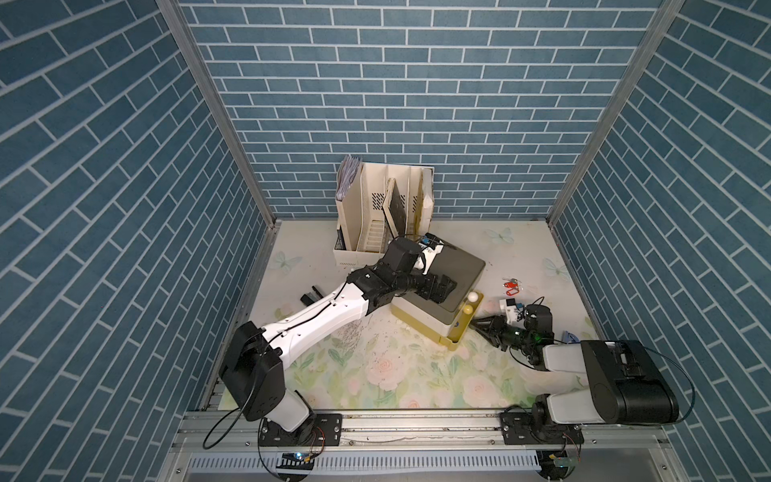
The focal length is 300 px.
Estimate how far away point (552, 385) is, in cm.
82.7
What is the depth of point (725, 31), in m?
0.624
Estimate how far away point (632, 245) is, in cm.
84.4
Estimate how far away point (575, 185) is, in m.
1.113
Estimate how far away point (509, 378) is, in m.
0.839
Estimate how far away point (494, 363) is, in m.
0.866
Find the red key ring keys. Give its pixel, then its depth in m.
(512, 283), 1.049 m
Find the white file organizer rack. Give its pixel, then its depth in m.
(383, 203), 0.993 m
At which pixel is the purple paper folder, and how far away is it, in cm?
(349, 168), 96.5 cm
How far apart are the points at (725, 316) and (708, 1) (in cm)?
68.2
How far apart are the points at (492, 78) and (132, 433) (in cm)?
122.0
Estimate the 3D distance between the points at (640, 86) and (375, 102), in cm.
75.0
